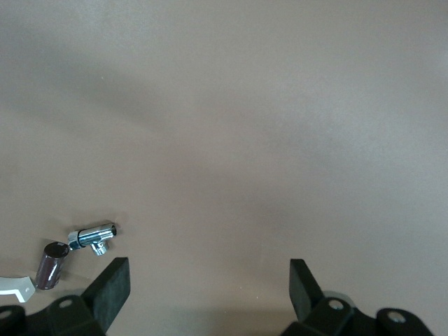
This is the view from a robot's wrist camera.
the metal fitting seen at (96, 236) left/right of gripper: Left
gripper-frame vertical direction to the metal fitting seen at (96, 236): Down
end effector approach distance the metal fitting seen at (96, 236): 7.3 inches
